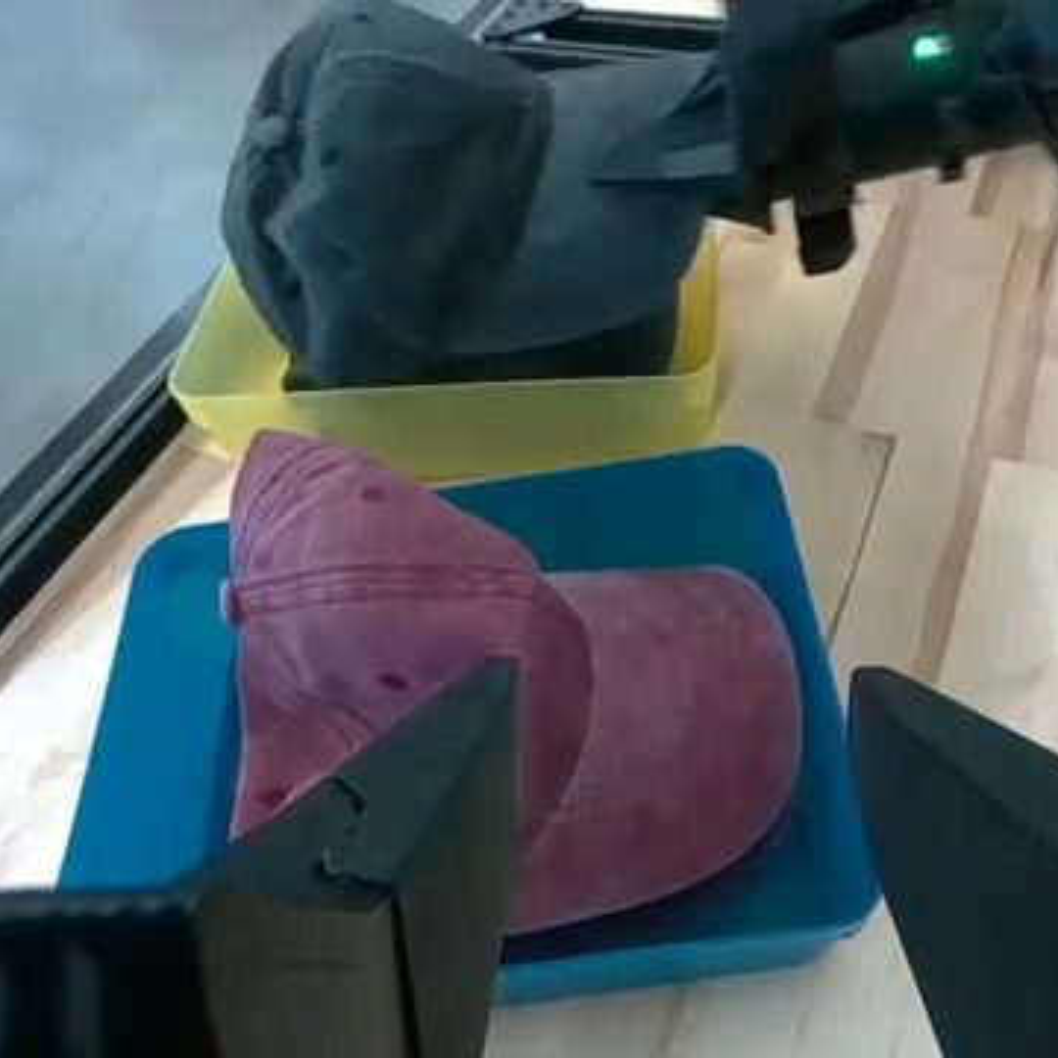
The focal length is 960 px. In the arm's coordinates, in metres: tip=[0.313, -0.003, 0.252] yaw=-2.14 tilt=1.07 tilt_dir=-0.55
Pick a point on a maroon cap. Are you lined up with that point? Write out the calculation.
Maroon cap: pixel (677, 721)
Where the gripper would land, going straight down: below the image
Error right in the image ≈ 0.003 m
Error up in the image ≈ 0.101 m
Image right, in the arm's axes = (cos(yaw), sin(yaw)) = (cos(-2.14), sin(-2.14)) = (-0.539, -0.842)
Image up, in the arm's axes = (-sin(yaw), cos(yaw)) = (0.842, -0.539)
Move = error right × image right + error up × image up = 0.003 × (-0.539, -0.842) + 0.101 × (0.842, -0.539) = (0.083, -0.057) m
Goal = tip + move = (0.313, -0.003) + (0.083, -0.057) = (0.396, -0.060) m
Distance to move = √(0.083² + (-0.057)²) = 0.101 m
Lined up (within 0.02 m)? 0.101 ≥ 0.02, so no
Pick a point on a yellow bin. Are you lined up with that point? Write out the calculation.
Yellow bin: pixel (459, 418)
Where the gripper would land, going straight down: below the image
Error right in the image ≈ -0.086 m
Error up in the image ≈ 0.264 m
Image right, in the arm's axes = (cos(yaw), sin(yaw)) = (cos(-2.14), sin(-2.14)) = (-0.539, -0.842)
Image up, in the arm's axes = (-sin(yaw), cos(yaw)) = (0.842, -0.539)
Move = error right × image right + error up × image up = -0.086 × (-0.539, -0.842) + 0.264 × (0.842, -0.539) = (0.269, -0.070) m
Goal = tip + move = (0.313, -0.003) + (0.269, -0.070) = (0.582, -0.073) m
Distance to move = √(0.269² + (-0.070)²) = 0.278 m
Lined up (within 0.02 m)? 0.278 ≥ 0.02, so no
